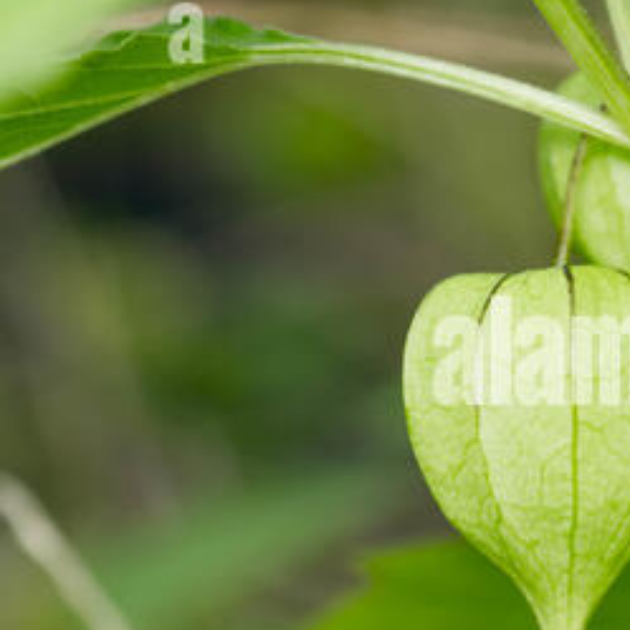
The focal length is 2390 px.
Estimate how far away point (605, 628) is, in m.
0.285
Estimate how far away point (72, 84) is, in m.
0.196
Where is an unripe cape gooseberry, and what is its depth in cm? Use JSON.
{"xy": [560, 423], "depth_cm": 20.1}
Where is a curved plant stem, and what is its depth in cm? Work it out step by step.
Location: (449, 82)
Edges: (259, 46), (623, 132)
Size in the image = sqrt((623 - 259)^2 + (132 - 46)^2) = 374 px
Actual size: about 3.2 cm
Distance = focal length * actual size / size in the image = 2390 * 3.2 / 374 = 20.4 cm
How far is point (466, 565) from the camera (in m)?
0.297
